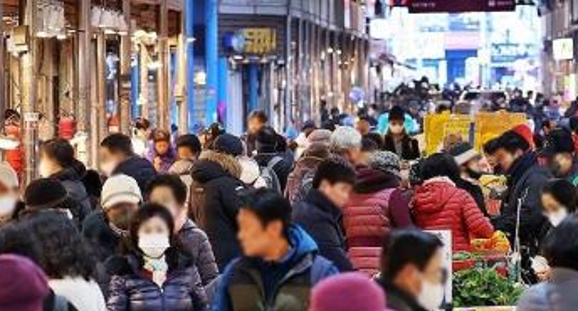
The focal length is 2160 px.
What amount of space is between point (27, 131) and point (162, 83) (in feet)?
41.6

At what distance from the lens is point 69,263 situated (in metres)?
8.76

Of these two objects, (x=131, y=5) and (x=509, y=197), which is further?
(x=131, y=5)

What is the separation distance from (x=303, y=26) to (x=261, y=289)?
5022 centimetres

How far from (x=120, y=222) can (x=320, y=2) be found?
5368 cm

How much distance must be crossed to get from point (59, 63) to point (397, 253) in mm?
20043

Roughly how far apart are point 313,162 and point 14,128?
17.1ft

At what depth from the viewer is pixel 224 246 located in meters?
13.1

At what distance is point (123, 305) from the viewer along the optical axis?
9.94m

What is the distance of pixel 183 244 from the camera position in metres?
10.3

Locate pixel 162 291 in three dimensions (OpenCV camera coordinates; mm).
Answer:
(-583, 626, 9953)

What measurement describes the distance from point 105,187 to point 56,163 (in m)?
2.52

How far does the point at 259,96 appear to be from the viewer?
185 ft

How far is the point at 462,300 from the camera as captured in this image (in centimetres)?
1052

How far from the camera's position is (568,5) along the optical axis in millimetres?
79648

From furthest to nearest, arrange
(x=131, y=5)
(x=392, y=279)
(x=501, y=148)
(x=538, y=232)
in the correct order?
(x=131, y=5) → (x=501, y=148) → (x=538, y=232) → (x=392, y=279)

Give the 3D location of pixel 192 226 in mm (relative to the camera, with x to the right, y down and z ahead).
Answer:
(-489, 357, 10957)

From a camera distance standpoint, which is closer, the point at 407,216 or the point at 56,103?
the point at 407,216

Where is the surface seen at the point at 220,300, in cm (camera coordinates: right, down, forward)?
(-26, 56, 832)

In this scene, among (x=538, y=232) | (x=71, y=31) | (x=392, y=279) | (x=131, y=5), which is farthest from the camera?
(x=131, y=5)

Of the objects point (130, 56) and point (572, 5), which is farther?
point (572, 5)

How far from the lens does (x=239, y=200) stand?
1307cm

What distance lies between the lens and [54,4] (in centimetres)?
2347
